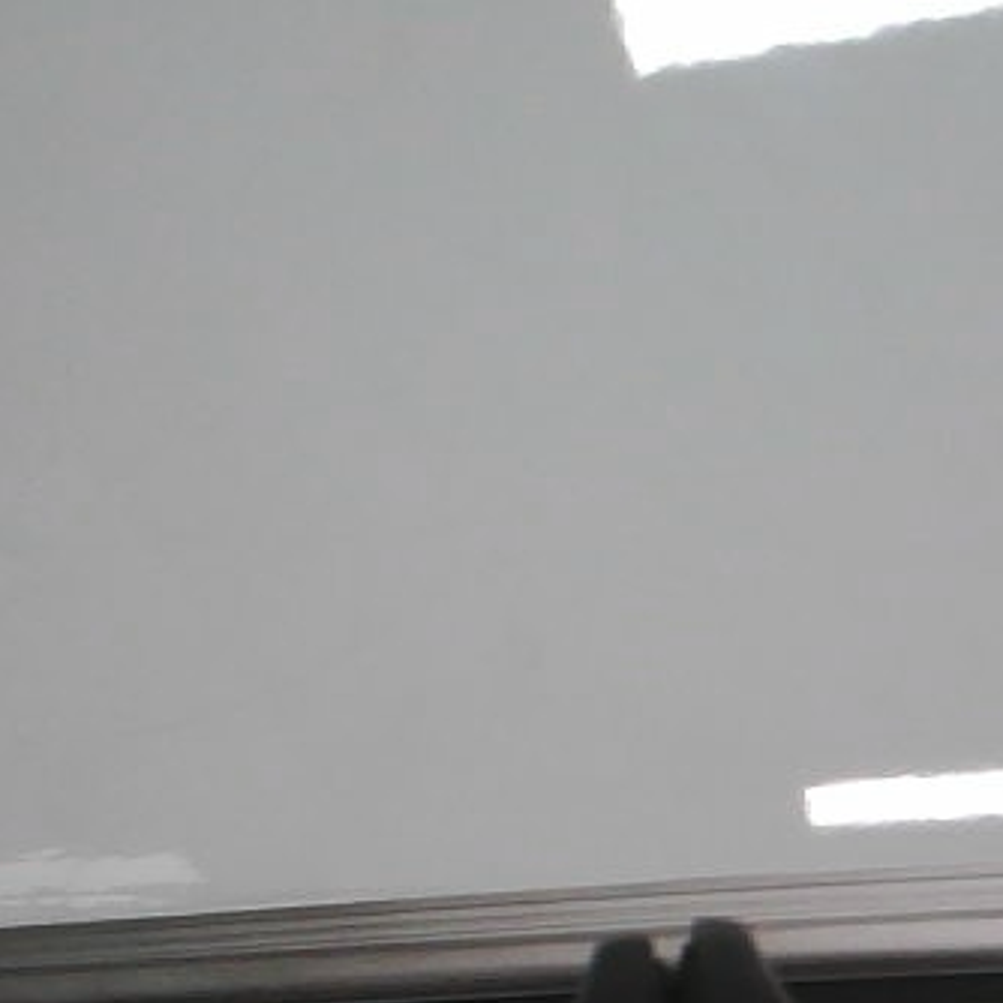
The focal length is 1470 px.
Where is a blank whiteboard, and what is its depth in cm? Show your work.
Location: (668, 433)
Edges: (666, 79), (666, 878)
Apparent size = 878 − 79 = 799 px
Actual size ≈ 17.9 cm
Distance from the camera = focal length × actual size / apparent size = 1470 × 17.9 / 799 = 32.9 cm
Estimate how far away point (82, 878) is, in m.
0.335
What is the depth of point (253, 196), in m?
0.351
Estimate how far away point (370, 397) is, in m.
0.338
